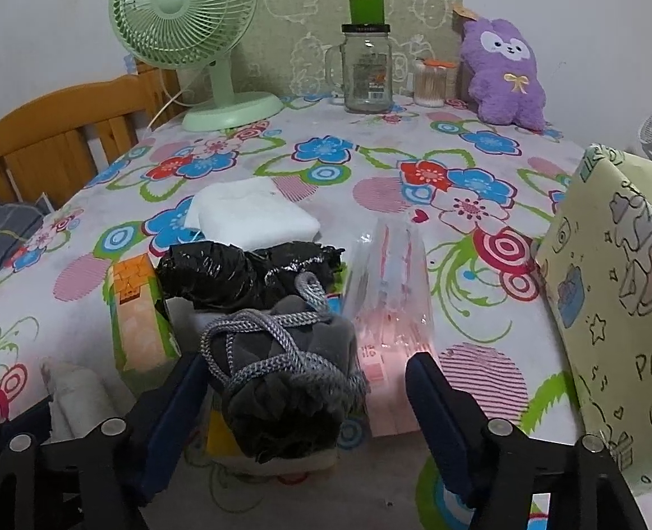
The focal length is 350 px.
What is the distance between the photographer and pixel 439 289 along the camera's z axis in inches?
8.16

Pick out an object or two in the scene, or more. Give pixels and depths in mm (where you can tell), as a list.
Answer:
- purple plush toy (505, 74): 427 mm
- folded white cloth (253, 215): 237 mm
- clear pink-printed packet (388, 299)
- crumpled black plastic bag (242, 271): 178 mm
- green desk fan (186, 18): 337 mm

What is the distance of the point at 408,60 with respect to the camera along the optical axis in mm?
550

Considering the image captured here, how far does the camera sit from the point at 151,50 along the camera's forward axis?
369 mm

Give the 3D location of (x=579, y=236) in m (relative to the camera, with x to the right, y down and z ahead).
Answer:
(0.135, -0.015, 0.147)

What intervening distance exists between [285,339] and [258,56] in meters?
0.639

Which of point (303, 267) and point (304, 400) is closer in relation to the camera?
point (304, 400)

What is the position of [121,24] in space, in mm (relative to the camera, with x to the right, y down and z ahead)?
(-286, -349, 341)

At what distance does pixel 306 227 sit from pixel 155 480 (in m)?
0.193

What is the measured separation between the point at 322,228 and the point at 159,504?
0.213 m

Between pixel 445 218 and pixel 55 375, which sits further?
pixel 445 218

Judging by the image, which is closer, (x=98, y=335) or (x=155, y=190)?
(x=98, y=335)

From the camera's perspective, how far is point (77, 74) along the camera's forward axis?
0.567 metres

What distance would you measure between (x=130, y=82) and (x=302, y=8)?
38.1 centimetres

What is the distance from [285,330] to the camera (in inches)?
4.25

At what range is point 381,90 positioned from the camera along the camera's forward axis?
464mm

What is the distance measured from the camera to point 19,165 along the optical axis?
701 millimetres

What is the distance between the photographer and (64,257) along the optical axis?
0.256 m
